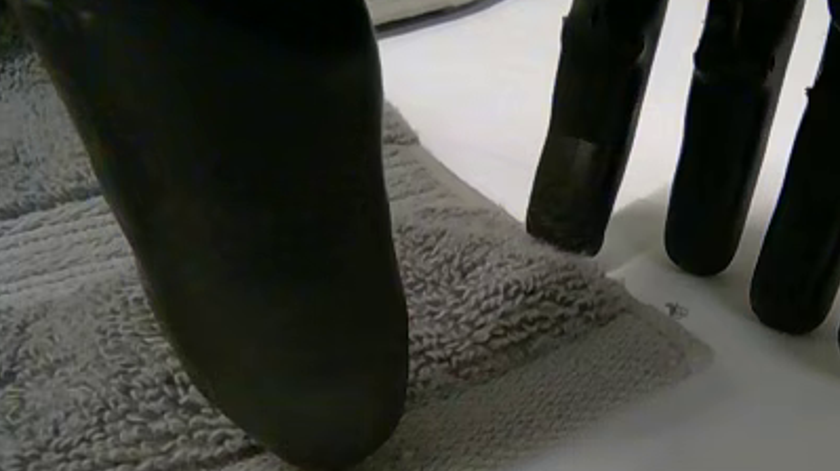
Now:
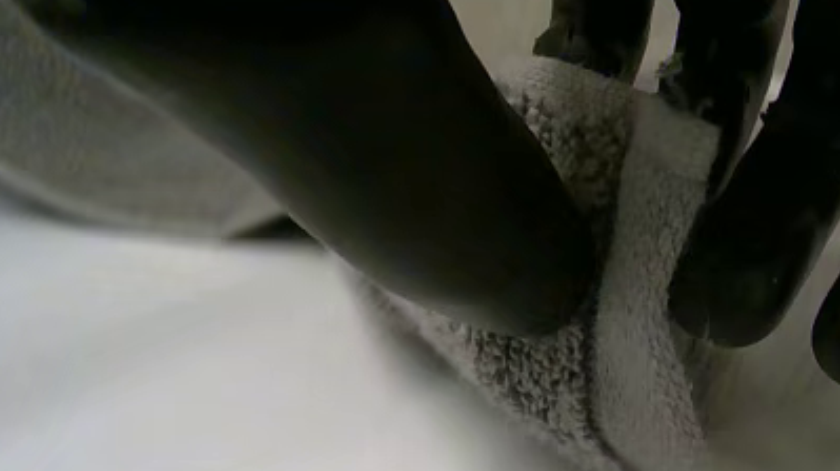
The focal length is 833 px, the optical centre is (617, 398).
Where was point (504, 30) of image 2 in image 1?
out of view
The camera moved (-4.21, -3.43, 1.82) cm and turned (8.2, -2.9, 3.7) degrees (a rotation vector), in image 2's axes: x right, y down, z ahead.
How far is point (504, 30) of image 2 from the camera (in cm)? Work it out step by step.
In image 1: out of view, so can't triangulate
Estimated depth ≈ 82.0 cm
